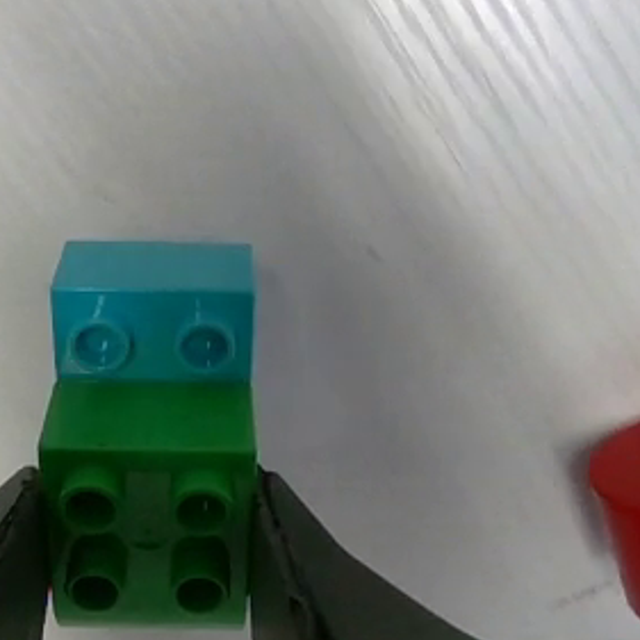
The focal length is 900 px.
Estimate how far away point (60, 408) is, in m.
0.14
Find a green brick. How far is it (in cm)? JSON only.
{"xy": [146, 463], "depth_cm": 12.9}
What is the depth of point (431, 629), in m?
0.08
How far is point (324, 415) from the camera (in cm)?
20.2
